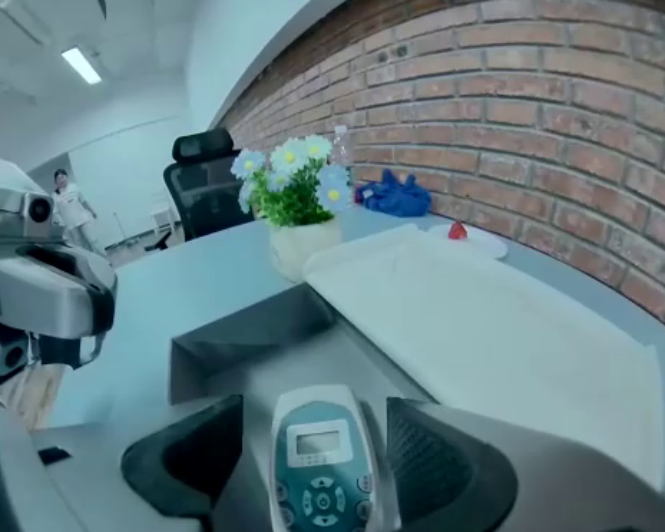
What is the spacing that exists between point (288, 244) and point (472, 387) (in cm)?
24.0

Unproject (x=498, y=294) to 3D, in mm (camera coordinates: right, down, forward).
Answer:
(118, 17, 134)

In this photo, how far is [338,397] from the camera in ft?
0.385

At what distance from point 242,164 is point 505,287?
0.862 feet

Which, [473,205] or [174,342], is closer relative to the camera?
[174,342]

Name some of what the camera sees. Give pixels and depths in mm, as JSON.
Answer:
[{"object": "container", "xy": [235, 336], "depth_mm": 157}, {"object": "remote control", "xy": [321, 495], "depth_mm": 68}]

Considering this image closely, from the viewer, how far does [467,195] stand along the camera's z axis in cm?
48.4

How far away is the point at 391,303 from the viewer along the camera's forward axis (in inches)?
5.38

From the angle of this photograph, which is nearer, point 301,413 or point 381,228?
point 301,413

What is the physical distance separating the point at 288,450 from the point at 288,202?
0.233m

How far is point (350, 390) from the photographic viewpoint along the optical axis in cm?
12.3

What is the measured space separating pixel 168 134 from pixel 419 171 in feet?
14.061

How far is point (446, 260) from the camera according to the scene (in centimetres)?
17.6

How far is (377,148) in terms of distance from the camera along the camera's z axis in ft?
2.171

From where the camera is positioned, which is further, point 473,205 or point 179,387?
point 473,205

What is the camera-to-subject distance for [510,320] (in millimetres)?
113

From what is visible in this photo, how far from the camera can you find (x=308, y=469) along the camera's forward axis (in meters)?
0.080

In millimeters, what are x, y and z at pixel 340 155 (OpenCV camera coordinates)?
(26, -322, 608)
